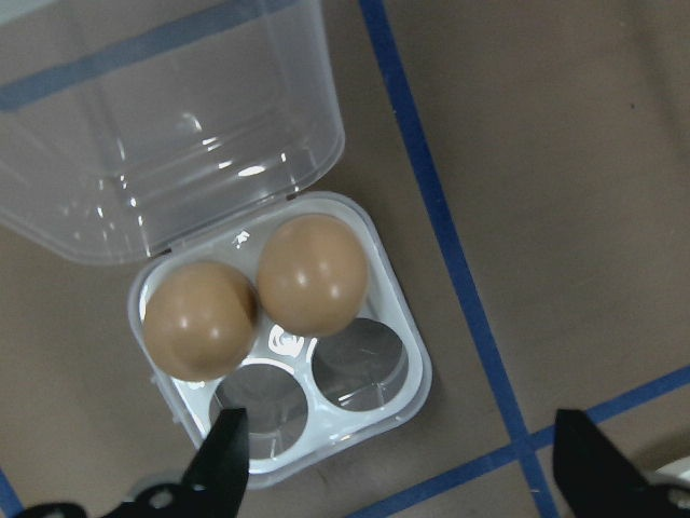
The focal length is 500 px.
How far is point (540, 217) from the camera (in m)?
0.236
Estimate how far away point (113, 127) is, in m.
0.212
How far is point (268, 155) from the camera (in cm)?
21.9
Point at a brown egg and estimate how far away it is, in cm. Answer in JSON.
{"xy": [199, 318], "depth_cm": 16.4}
